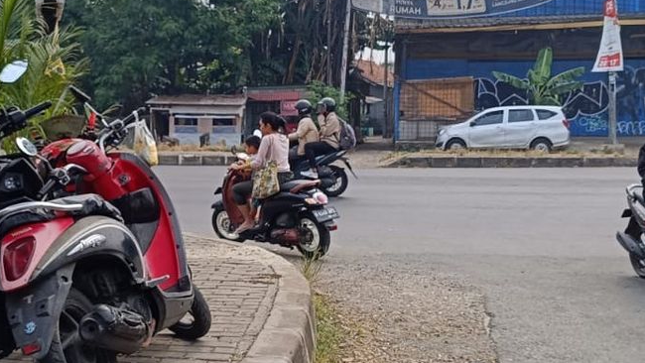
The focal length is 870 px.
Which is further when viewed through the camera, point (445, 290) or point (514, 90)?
point (514, 90)

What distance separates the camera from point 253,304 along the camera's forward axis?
5.35 m

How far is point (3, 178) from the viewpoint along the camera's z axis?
383 centimetres

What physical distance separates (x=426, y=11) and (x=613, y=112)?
6479 millimetres

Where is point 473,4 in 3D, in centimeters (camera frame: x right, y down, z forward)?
(451, -527, 2574)

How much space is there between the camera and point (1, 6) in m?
6.23

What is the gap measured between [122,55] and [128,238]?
25.2m

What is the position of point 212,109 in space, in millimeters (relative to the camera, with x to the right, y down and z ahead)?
(-3388, -2226, 26944)

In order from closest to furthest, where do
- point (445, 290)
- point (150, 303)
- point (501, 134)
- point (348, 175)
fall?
point (150, 303) < point (445, 290) < point (348, 175) < point (501, 134)

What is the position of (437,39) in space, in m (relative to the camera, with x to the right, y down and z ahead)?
(3.63, -4.50, 27.35)

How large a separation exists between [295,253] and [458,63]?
20.4 m

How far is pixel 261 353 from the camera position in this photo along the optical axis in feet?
13.9

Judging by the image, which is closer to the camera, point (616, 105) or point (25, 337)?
point (25, 337)

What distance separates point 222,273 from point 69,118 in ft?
7.05

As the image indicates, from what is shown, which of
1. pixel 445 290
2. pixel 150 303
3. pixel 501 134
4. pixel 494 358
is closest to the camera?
pixel 150 303

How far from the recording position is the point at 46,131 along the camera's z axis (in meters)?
4.61

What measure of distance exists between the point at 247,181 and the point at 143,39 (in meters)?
20.1

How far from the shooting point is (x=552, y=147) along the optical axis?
2229 centimetres

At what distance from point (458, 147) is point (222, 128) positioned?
7.64m

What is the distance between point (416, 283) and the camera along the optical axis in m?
7.14

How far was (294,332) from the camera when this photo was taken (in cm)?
456

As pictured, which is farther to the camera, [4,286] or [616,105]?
[616,105]

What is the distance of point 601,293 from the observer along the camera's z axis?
266 inches
